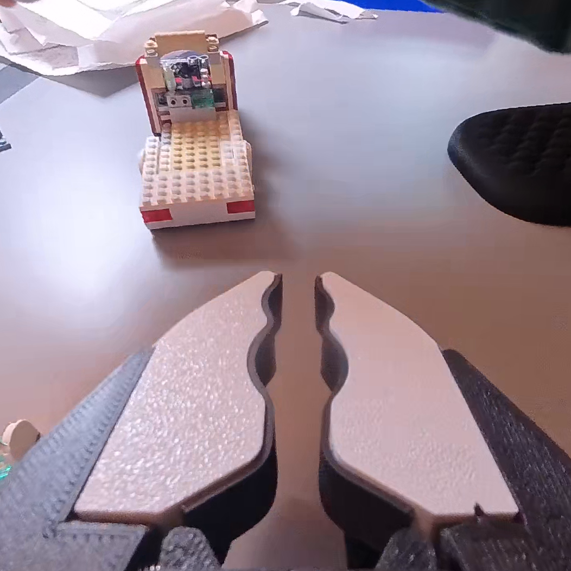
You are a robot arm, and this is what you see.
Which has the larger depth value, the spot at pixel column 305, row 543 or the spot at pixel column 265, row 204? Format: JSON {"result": "spot at pixel column 265, row 204"}
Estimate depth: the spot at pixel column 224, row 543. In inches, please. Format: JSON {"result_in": 2.8}
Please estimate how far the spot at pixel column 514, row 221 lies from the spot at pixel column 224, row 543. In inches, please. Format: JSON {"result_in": 10.4}
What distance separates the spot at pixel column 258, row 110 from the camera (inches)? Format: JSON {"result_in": 15.1}
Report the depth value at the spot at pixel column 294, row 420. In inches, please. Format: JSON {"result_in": 7.0}
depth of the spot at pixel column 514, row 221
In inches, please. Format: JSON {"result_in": 10.6}
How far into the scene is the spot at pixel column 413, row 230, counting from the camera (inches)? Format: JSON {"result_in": 10.4}
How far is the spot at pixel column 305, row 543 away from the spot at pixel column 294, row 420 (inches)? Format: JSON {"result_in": 1.8}
